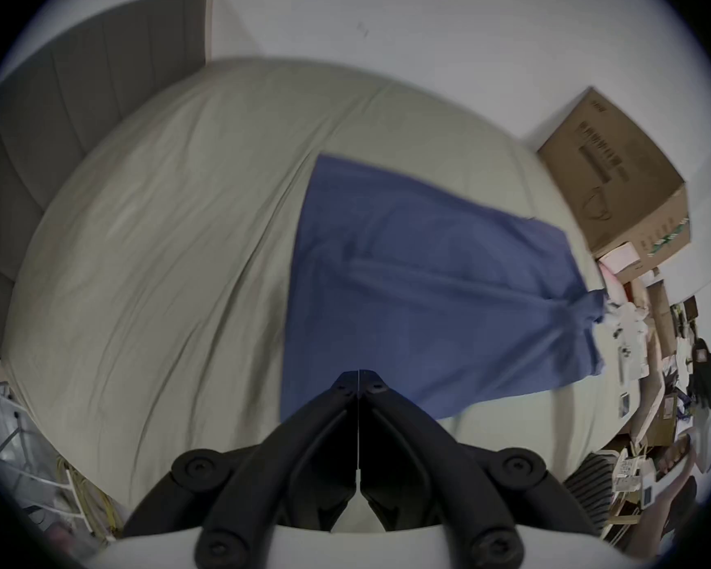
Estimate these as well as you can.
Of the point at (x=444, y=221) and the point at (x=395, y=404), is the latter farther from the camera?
no
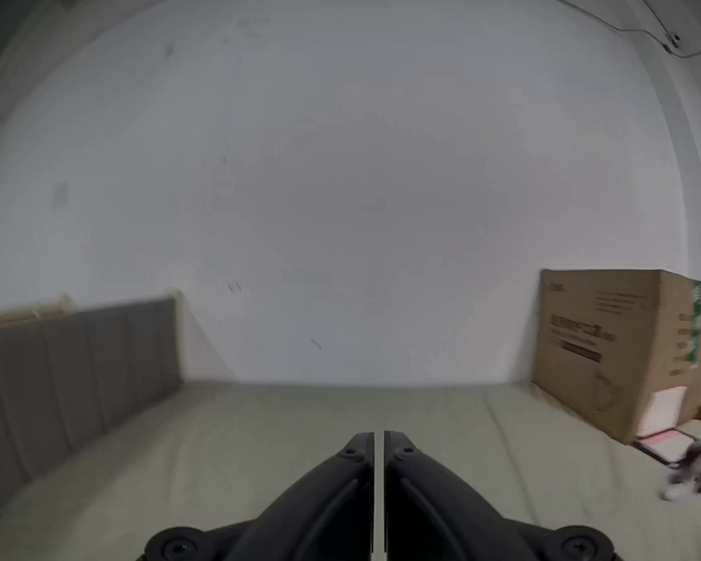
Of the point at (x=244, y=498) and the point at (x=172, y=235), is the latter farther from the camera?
yes
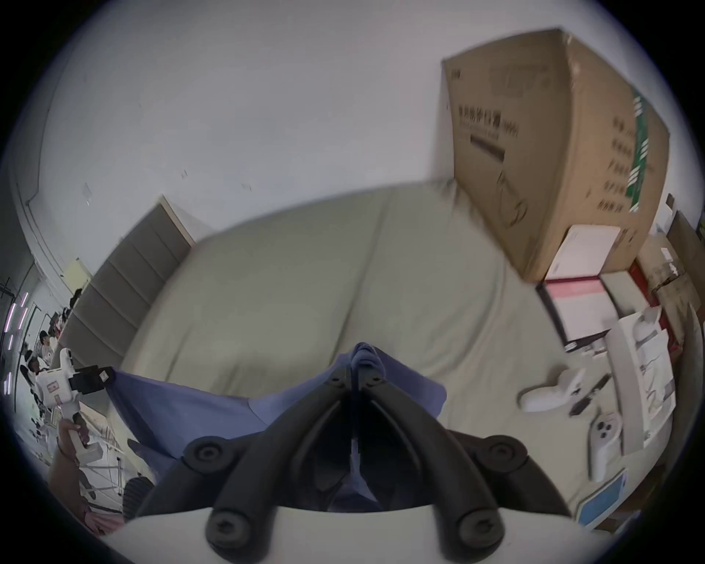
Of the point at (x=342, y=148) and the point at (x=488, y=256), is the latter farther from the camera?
no
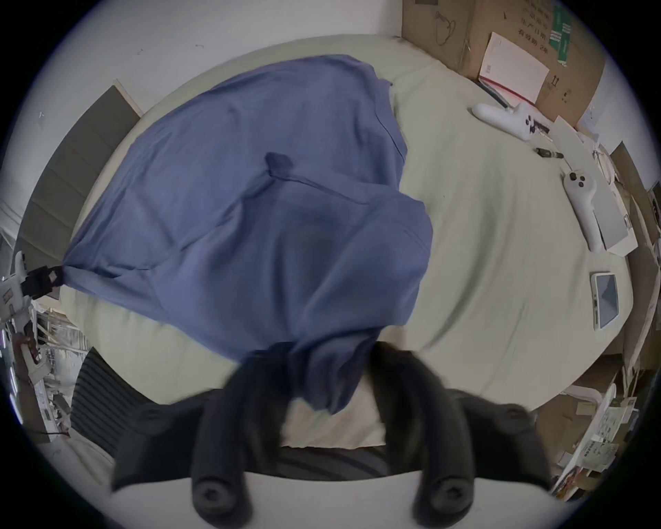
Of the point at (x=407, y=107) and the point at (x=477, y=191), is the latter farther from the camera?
no
